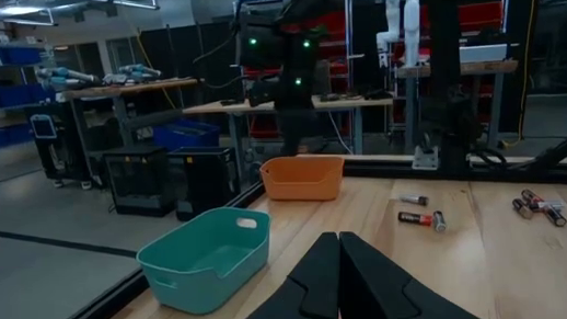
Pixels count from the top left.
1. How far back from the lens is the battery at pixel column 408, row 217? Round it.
It's roughly 54 cm from the lens.
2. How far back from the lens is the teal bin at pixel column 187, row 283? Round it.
It's roughly 36 cm from the lens.
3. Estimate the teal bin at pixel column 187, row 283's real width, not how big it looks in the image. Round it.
Just about 16 cm.
